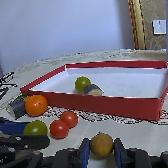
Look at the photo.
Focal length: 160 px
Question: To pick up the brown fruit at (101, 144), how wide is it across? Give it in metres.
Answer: around 0.022 metres

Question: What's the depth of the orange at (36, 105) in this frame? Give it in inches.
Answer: around 10.7 inches

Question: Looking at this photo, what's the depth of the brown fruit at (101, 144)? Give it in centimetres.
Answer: around 13.1 centimetres

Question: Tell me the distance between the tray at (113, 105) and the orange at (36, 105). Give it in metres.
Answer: around 0.146 metres

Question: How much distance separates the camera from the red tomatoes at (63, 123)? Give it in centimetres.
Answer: around 21.3 centimetres

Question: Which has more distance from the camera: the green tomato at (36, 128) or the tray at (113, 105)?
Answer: the tray

